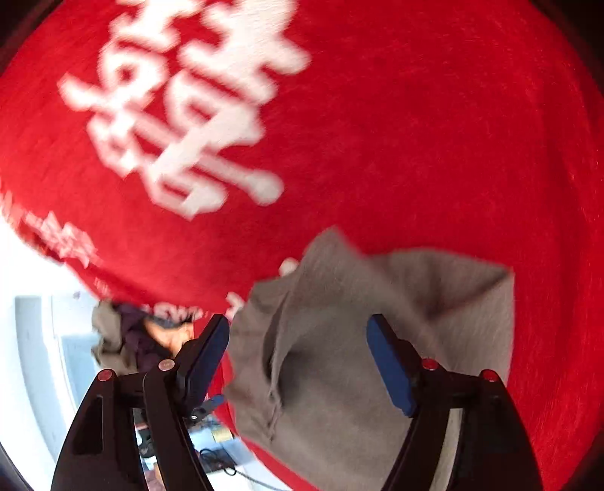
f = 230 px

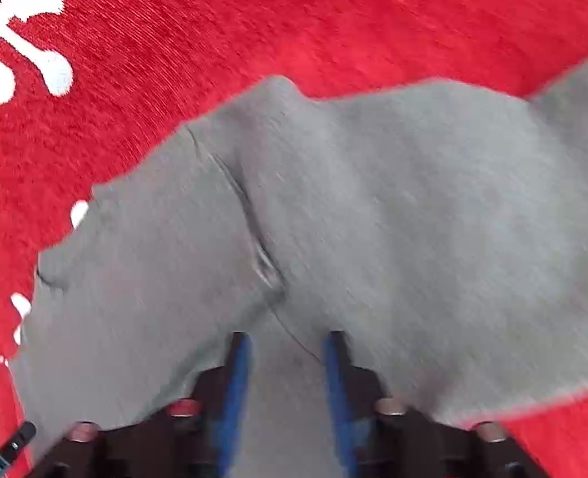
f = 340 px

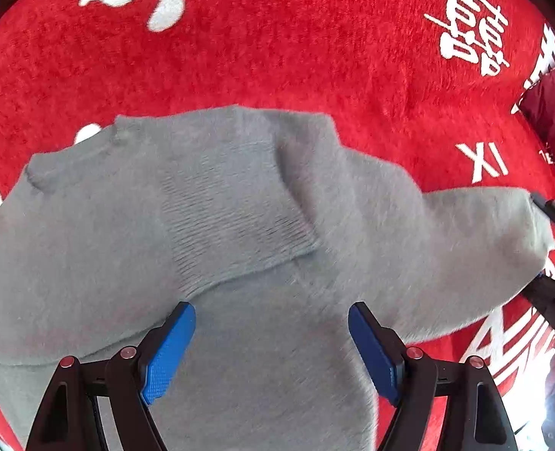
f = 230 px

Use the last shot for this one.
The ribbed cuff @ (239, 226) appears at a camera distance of 20.6 cm.
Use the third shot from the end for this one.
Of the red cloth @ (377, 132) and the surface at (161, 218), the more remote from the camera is the surface at (161, 218).
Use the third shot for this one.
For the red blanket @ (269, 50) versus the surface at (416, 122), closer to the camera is the red blanket @ (269, 50).
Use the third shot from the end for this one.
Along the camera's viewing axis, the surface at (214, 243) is 24.2 cm out.
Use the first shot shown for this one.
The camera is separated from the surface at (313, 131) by 11.8 cm.
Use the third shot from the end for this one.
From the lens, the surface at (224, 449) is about 236.0 cm away.
